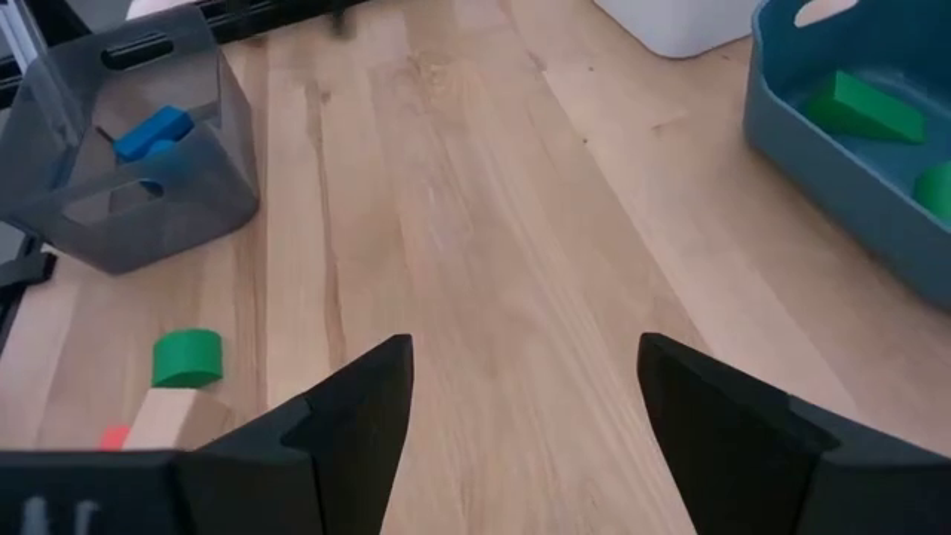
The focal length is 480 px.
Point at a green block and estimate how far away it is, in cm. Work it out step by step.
Position in the image: (850, 109)
Edges: (817, 92), (917, 144)
Size in pixels = √((917 − 817)² + (144 − 92)²) = 113 px
Physical size ≈ 6.4 cm
Depth = focal length × physical size / size in pixels = 480 × 6.4 / 113 = 27.2 cm
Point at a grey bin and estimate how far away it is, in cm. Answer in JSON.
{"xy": [121, 213], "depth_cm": 30.0}
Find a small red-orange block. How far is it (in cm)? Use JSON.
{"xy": [116, 431], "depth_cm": 25.4}
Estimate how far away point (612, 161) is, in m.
0.324
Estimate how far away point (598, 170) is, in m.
0.322
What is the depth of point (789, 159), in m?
0.273
